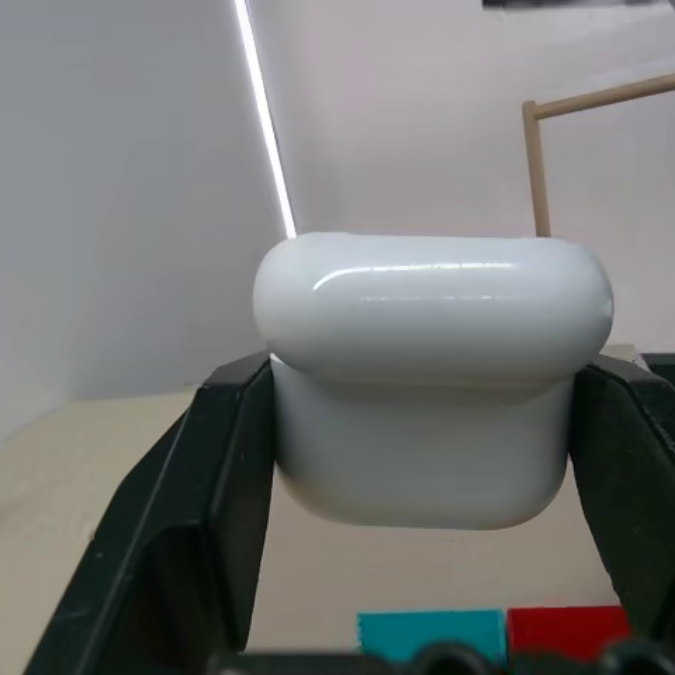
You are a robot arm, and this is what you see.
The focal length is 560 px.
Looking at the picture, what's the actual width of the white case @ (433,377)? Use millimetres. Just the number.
46

